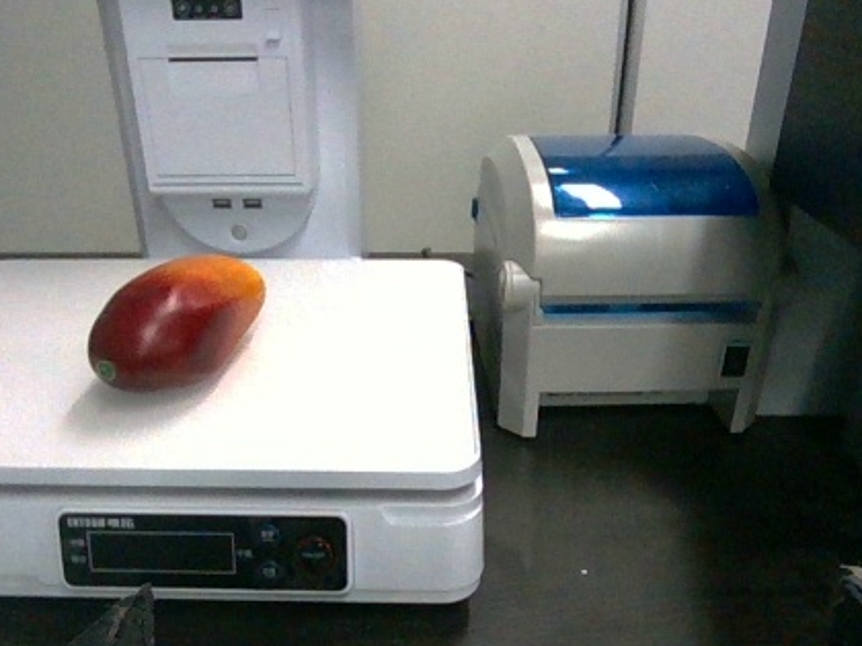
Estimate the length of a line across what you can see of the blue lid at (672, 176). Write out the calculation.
Actual span ≈ 12.1 cm
Opposite edges: (549, 176), (746, 176)
Apparent span = 746 - 549 = 197 px
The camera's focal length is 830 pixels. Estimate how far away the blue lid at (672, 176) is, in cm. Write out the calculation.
Depth = focal length × actual span / apparent span = 830 × 12.1 / 197 = 51.0 cm
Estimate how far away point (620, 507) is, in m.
0.491
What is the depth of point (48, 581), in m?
0.386
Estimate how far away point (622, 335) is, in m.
0.519
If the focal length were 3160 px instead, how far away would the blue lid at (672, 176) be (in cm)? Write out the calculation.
Depth = focal length × actual span / apparent span = 3160 × 12.1 / 197 = 194.1 cm
